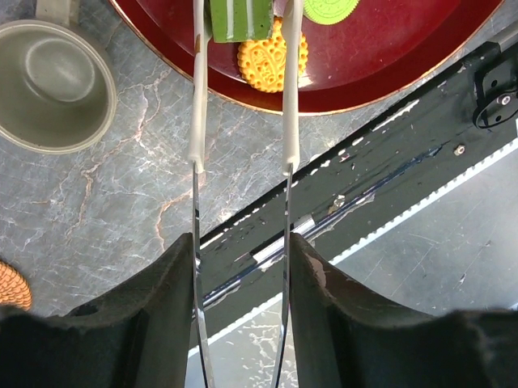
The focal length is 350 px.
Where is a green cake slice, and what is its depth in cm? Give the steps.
Location: (241, 18)
Opposite edges: (210, 21), (272, 21)
Size in the image = 272 - 210 = 62 px
Actual size ≈ 3.0 cm
Distance from the camera = focal length · actual size / size in the image = 350 · 3.0 / 62 = 16.9 cm
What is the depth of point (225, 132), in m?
0.27
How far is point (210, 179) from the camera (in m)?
0.29
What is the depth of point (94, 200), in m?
0.27
